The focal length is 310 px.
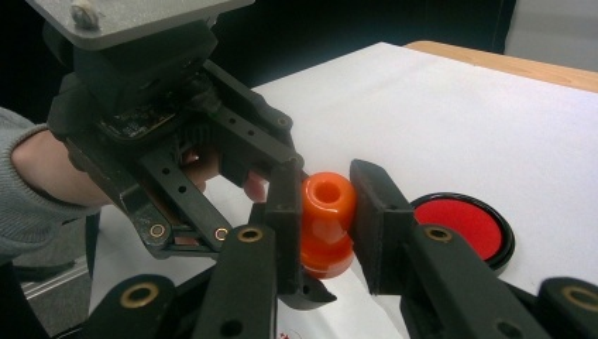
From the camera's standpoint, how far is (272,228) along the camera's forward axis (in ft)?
0.23

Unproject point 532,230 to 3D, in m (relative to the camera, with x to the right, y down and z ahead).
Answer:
(0.155, 0.041, 0.202)

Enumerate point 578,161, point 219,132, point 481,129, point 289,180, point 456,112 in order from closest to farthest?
1. point 289,180
2. point 219,132
3. point 578,161
4. point 481,129
5. point 456,112

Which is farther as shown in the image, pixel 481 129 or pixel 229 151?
pixel 481 129

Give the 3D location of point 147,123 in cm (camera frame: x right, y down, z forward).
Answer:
(-5.9, -1.8, 12.0)

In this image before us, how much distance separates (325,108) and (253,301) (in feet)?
1.20

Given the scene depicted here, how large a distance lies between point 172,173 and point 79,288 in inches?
51.24

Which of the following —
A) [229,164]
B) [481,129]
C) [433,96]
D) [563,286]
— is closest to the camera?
[563,286]

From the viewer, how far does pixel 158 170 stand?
122 millimetres

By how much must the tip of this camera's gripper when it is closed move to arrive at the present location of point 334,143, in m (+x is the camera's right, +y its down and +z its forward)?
(0.030, -0.034, 0.217)

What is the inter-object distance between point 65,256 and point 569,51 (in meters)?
2.28

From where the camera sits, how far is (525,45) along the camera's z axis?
1.44 meters

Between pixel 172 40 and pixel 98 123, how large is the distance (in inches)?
1.82

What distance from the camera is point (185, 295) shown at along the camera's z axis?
61 millimetres

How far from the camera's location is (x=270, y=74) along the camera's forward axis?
67.6 centimetres

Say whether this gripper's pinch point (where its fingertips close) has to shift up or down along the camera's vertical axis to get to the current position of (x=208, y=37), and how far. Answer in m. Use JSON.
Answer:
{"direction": "up", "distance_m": 0.054}

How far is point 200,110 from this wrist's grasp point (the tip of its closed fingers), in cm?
6.3

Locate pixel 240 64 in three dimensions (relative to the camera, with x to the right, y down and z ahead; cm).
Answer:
(-11.9, -21.5, 63.0)

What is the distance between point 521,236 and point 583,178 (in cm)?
8.2

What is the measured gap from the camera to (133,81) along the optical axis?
0.10m

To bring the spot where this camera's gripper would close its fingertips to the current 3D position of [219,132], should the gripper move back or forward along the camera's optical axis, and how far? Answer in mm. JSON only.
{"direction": "forward", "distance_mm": 28}

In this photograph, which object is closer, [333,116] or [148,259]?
[148,259]

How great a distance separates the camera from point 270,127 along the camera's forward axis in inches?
5.78

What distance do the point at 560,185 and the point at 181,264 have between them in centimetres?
29.3

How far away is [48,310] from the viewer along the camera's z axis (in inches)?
41.44

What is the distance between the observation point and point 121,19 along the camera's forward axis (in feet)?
0.26

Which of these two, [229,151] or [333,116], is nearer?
[229,151]
